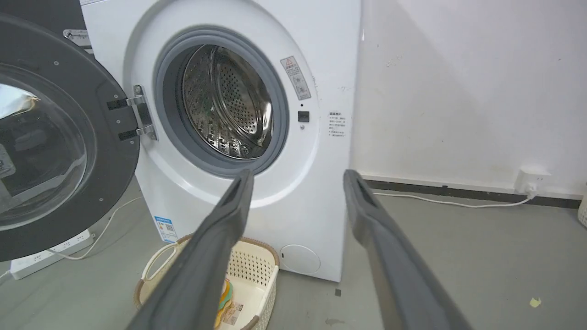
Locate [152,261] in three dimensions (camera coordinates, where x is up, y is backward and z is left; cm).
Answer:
(-23.7, -52.7, 33.3)

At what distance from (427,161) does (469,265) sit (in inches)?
16.22

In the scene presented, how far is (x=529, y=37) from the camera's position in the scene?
2.165ft

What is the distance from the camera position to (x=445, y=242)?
742mm

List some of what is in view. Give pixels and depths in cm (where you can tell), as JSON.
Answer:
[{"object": "power strip", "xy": [45, 255]}, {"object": "white washing machine", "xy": [312, 220], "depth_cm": 53.2}, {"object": "white wall", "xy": [458, 91], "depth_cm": 78.4}, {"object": "cream basket", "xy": [262, 270], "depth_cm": 60.7}]

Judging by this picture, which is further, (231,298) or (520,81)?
(520,81)

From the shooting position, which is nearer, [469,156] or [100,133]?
[100,133]

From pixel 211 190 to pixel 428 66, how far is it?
0.829m

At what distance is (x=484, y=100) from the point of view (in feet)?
2.536

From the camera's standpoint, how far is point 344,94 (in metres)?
0.389

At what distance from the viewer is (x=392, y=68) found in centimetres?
81.3

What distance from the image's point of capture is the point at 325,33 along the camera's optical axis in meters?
0.358

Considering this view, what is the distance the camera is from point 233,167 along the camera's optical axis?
22.40 inches

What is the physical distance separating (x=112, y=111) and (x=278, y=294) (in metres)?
0.615

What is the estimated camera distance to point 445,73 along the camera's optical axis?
772mm

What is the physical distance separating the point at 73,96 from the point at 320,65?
48.8cm

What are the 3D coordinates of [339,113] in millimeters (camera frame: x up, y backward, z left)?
(87, -406, -84)

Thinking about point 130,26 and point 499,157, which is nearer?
point 130,26
